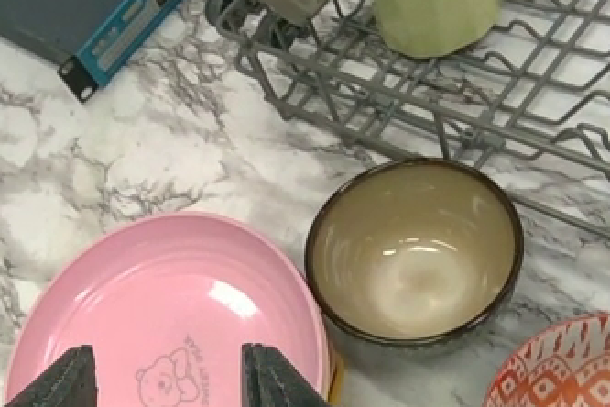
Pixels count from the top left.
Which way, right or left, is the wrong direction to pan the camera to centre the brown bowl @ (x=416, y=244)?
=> left
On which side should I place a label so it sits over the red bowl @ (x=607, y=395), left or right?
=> right
